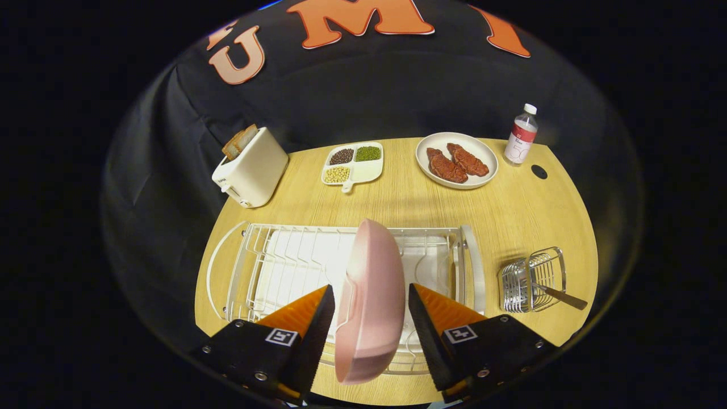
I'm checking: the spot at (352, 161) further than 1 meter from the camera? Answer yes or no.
no
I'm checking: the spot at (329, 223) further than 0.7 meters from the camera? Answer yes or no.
no
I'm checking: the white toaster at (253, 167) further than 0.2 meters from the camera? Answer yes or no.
yes
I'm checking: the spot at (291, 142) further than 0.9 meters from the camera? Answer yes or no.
no
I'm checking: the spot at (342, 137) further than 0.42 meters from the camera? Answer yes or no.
yes
